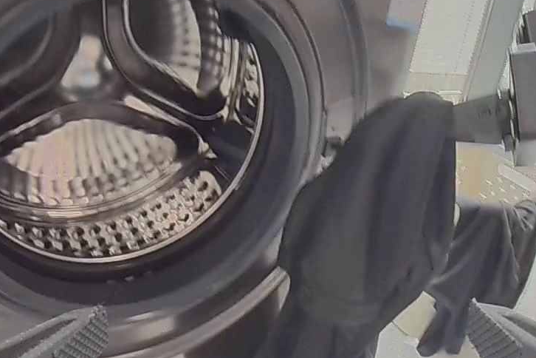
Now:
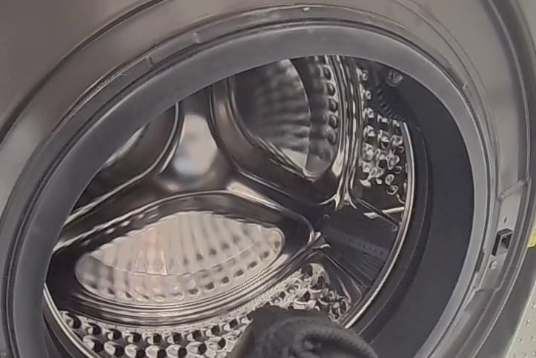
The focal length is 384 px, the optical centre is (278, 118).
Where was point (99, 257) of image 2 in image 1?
[12, 162]
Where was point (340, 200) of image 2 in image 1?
[227, 116]
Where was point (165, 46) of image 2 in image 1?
out of view
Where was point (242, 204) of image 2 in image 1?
[137, 115]
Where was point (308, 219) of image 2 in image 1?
[197, 131]
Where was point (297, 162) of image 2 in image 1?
[189, 81]
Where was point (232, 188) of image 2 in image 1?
[127, 101]
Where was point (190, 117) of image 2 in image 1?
[86, 39]
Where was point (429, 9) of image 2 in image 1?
out of view
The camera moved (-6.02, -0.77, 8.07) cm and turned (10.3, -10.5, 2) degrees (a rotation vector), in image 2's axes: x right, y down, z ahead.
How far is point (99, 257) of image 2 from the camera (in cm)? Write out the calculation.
Same point in image 1: (12, 162)
Lens distortion: too large to triangulate
Depth by eye: about 43.5 cm
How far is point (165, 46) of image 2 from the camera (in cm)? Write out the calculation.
Same point in image 1: out of view, so can't triangulate
Depth by eye: about 14.4 cm
